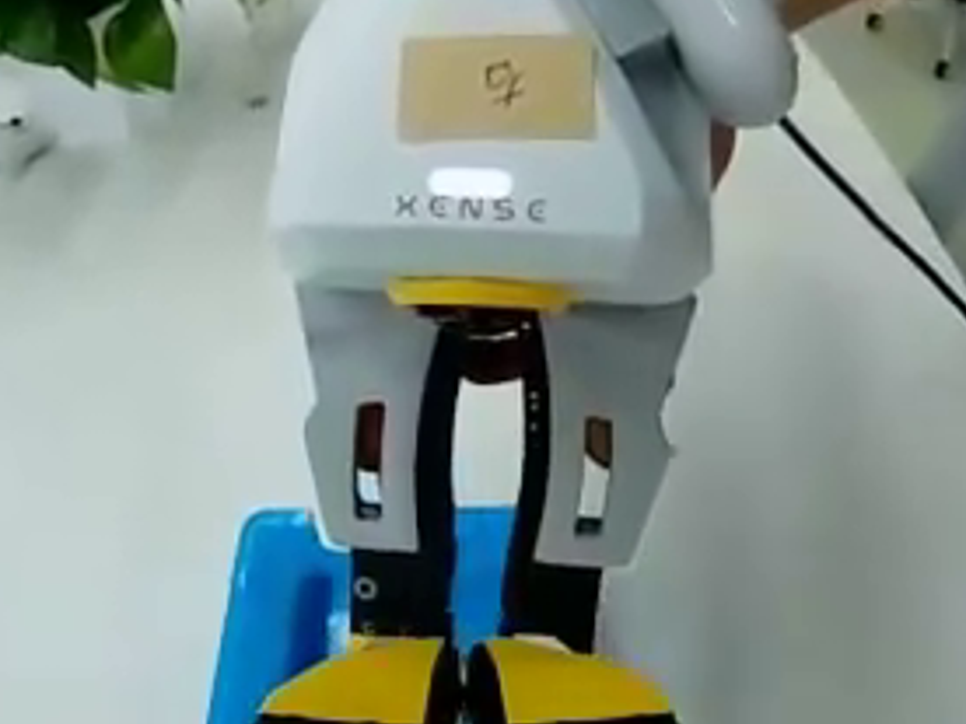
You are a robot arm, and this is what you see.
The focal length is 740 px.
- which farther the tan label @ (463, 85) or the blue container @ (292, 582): the blue container
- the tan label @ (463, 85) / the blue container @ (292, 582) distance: 0.25 meters
